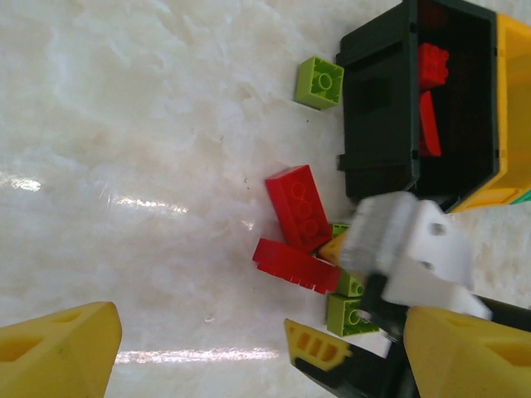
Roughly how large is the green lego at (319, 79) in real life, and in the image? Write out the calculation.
Real size ~ 3.7 cm
Edges: (315, 106), (323, 60)
Size in pixels = sqrt((323 - 315)**2 + (106 - 60)**2) = 47 px
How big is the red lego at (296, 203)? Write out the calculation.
Real size ~ 6.7 cm
Edges: (285, 170), (313, 250)
Size in pixels = sqrt((313 - 285)**2 + (250 - 170)**2) = 85 px
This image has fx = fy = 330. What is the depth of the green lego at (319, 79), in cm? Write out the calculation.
Distance from the camera = focal length * real size / size in pixels = 330 * 3.7 / 47 = 26.0 cm
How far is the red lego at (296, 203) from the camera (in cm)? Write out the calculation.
Distance from the camera = focal length * real size / size in pixels = 330 * 6.7 / 85 = 26.0 cm
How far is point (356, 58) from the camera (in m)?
0.272
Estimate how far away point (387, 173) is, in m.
0.255
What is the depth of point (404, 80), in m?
0.235
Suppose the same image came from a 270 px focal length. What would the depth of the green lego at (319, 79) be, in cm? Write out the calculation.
Distance from the camera = focal length * real size / size in pixels = 270 * 3.7 / 47 = 21.3 cm
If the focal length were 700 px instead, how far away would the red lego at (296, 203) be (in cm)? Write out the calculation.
Distance from the camera = focal length * real size / size in pixels = 700 * 6.7 / 85 = 55.2 cm
